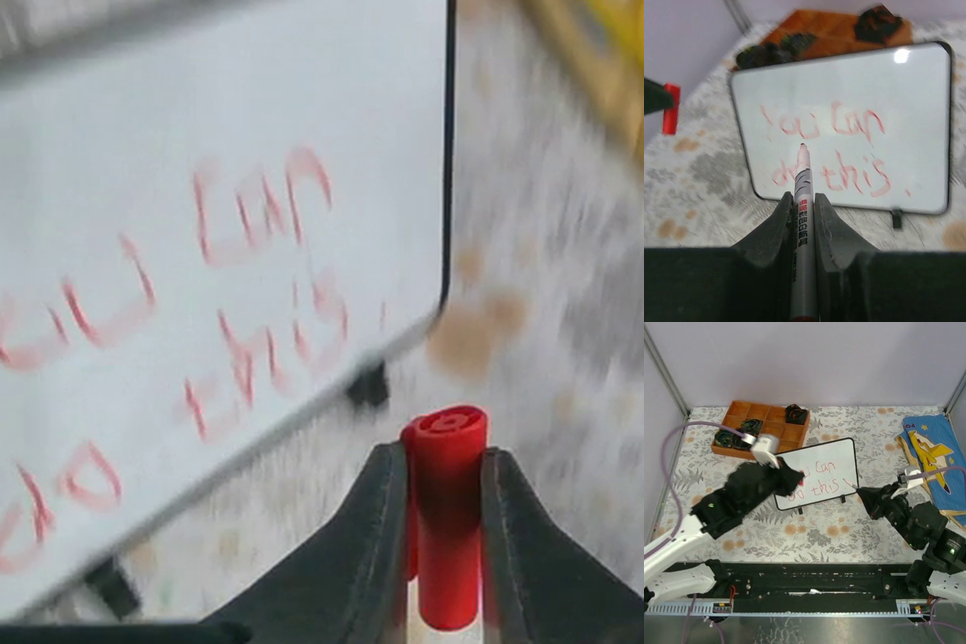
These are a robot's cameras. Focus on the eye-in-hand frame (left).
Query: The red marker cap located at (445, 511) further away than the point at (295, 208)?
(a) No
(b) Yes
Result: (a) No
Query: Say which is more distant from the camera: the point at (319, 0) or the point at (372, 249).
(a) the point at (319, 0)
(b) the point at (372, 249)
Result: (b) the point at (372, 249)
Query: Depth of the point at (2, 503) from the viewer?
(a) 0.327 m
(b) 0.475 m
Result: (a) 0.327 m
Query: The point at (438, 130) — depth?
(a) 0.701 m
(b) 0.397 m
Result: (b) 0.397 m
